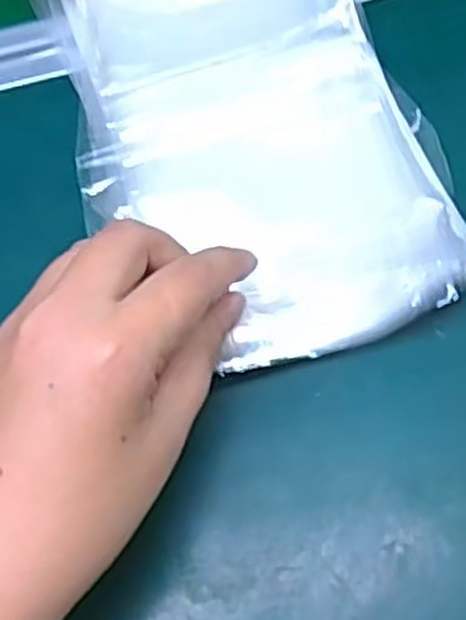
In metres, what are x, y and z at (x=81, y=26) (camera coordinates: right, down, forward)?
(-0.077, -0.143, 0.391)

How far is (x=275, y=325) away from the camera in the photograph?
0.31 meters

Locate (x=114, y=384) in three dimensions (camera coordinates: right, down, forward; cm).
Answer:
(-3.3, 2.0, 22.2)

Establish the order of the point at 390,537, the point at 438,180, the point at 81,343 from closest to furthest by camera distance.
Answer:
the point at 81,343 → the point at 390,537 → the point at 438,180

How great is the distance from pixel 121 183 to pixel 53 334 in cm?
13.5

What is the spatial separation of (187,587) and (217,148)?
0.18m

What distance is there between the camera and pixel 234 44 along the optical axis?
14.07 inches

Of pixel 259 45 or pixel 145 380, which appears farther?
pixel 259 45

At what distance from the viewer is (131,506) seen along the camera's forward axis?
23.9cm

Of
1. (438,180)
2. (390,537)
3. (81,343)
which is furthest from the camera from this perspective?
(438,180)

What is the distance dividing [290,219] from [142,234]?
9.0 cm

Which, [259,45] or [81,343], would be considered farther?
[259,45]

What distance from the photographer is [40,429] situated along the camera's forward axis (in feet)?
0.73

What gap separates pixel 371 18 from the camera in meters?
0.39

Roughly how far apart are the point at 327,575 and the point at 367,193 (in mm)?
151

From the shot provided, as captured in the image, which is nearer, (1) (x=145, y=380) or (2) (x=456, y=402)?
(1) (x=145, y=380)

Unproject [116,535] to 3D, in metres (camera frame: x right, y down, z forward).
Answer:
(-0.034, 0.066, 0.238)

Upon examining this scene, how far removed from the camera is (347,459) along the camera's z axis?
30.7cm

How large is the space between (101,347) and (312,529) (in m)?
0.12

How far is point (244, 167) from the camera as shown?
34.2cm

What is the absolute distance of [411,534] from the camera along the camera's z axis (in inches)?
11.57

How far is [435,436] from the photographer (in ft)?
1.02

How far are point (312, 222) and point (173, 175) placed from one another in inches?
2.54
